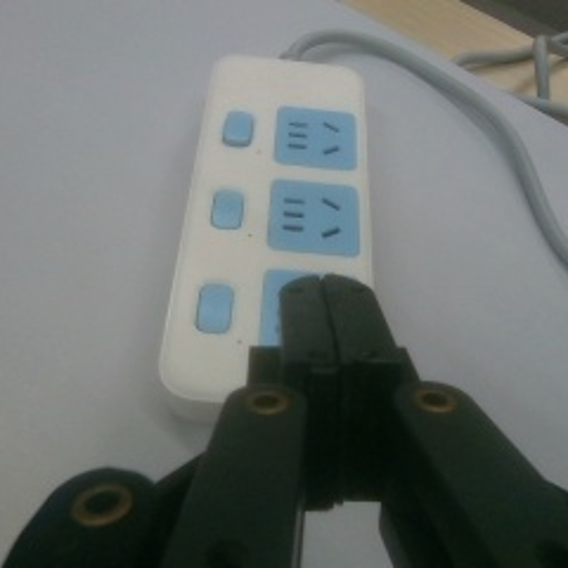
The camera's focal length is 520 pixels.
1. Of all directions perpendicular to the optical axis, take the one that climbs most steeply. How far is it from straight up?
60 deg
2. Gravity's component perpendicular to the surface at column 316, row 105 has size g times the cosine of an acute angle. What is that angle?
2 deg
